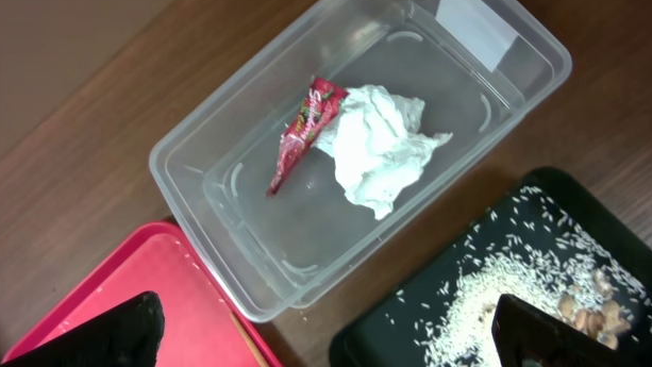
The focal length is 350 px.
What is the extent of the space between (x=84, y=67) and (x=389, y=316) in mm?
513

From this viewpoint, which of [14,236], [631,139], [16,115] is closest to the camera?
[631,139]

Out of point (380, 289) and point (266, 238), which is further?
point (266, 238)

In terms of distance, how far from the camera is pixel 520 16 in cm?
26.8

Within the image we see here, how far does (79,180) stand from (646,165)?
63.7cm

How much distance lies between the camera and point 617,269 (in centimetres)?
31.3

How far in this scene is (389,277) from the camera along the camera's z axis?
1.148 ft

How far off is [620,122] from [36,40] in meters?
0.748

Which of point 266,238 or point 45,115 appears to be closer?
point 266,238

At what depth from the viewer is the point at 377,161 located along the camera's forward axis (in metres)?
0.336

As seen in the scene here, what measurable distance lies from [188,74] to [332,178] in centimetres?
23.6

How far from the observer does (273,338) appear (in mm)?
361

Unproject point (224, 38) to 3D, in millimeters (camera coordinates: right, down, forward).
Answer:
(-129, -185, 440)

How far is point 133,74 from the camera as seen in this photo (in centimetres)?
45.9

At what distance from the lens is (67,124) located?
0.466m

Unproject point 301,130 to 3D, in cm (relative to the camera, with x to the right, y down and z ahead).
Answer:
(-2.6, -5.6, 36.3)

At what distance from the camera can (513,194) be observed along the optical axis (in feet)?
1.117

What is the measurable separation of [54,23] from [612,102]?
2.352 ft

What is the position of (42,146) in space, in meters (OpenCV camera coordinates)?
(-0.387, -0.051, 0.468)

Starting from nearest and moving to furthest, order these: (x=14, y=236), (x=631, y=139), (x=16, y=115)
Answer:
(x=631, y=139)
(x=14, y=236)
(x=16, y=115)

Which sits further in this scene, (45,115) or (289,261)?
(45,115)

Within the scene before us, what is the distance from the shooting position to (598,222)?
1.010 feet

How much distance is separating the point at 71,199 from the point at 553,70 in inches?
21.47
